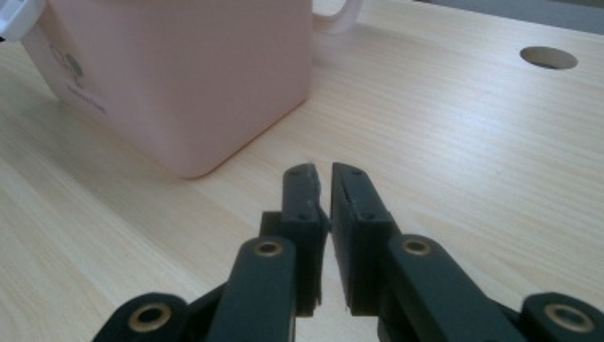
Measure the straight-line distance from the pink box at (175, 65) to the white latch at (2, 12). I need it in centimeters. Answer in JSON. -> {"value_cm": 10.8}
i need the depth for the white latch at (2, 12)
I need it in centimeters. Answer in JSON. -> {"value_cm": 18.9}
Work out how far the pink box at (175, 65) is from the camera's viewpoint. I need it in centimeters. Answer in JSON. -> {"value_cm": 18.0}
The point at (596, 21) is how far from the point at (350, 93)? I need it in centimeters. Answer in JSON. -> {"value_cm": 203.3}
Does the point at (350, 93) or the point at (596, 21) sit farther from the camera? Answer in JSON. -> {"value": "point at (596, 21)"}
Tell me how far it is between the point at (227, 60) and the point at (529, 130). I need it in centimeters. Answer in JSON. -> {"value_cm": 22.3}
